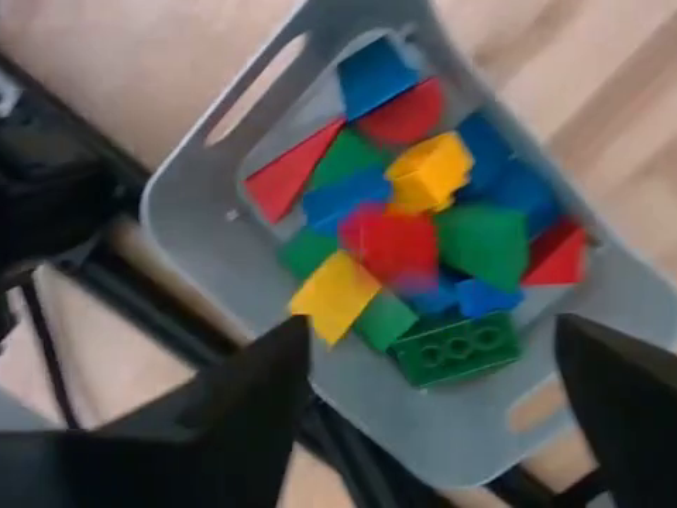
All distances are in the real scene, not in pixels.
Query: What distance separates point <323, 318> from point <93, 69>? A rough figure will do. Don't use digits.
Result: Seventeen centimetres
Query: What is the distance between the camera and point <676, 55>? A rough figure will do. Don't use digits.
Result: Twenty-one centimetres
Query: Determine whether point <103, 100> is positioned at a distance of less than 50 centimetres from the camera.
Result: Yep
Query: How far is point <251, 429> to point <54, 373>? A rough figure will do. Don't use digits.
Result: Thirty centimetres
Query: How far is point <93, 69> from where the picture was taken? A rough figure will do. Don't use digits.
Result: Twenty-five centimetres
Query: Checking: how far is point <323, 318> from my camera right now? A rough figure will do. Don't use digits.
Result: Twenty-three centimetres
